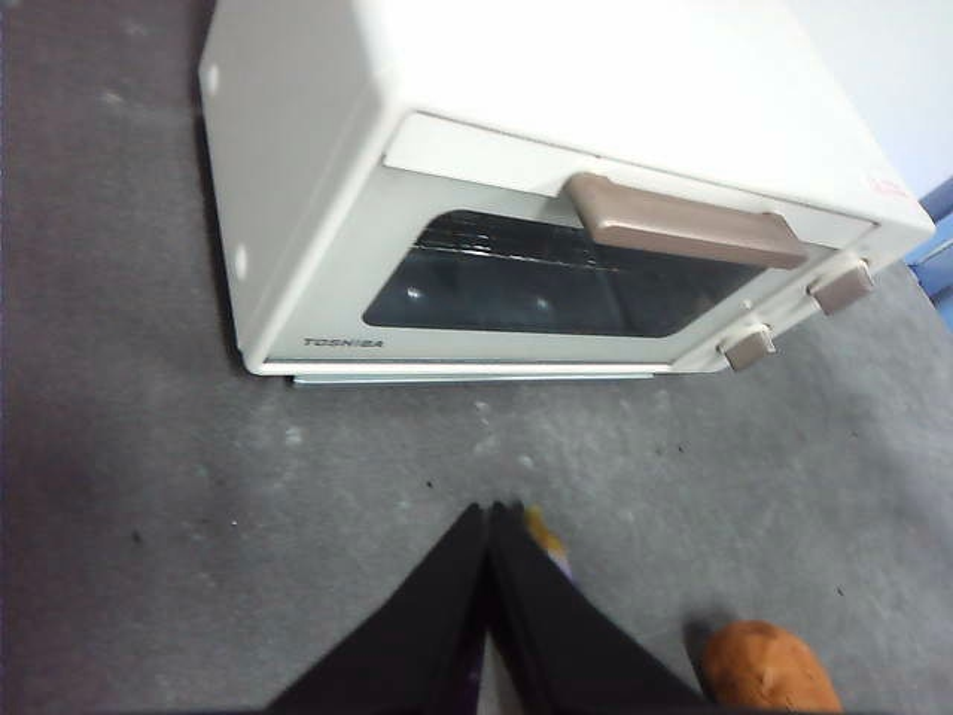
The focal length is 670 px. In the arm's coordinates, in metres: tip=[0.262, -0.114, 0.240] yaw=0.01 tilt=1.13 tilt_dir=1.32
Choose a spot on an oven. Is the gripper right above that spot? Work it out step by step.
Oven: pixel (551, 195)
Going straight down, the gripper lands: below the image
Offset right in the image ≈ 0.045 m
Offset up in the image ≈ 0.164 m
Image right, in the arm's axes = (cos(yaw), sin(yaw)) = (cos(0.01), sin(0.01)) = (1.000, 0.010)
Image up, in the arm's axes = (-sin(yaw), cos(yaw)) = (-0.010, 1.000)
Move = offset right · image right + offset up · image up = 0.045 · (1.000, 0.010) + 0.164 · (-0.010, 1.000) = (0.043, 0.164) m
New position = tip + move = (0.262, -0.114) + (0.043, 0.164) = (0.305, 0.050) m
Length of the move = √(0.043² + 0.164²) = 0.170 m
Lined up (within 0.02 m)? 0.170 ≥ 0.02, so no
